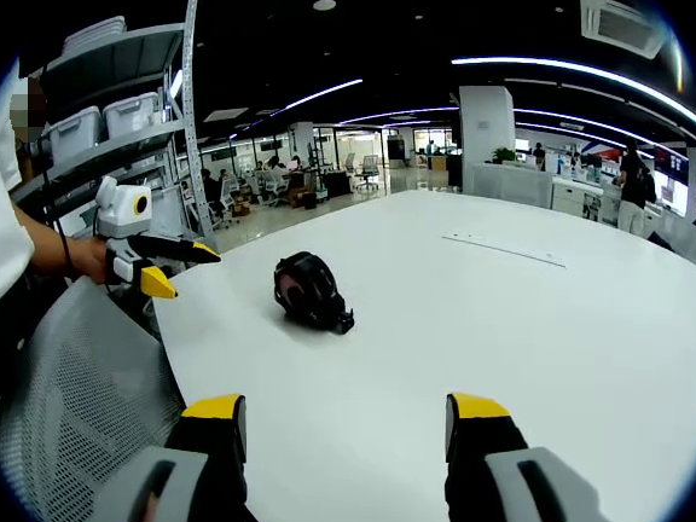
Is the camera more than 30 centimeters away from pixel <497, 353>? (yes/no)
No
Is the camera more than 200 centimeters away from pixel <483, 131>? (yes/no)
Yes
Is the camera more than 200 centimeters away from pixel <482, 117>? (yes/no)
Yes
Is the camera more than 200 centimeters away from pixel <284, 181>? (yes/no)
Yes
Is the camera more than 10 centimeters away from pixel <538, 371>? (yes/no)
Yes
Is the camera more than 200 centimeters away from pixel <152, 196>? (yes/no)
No
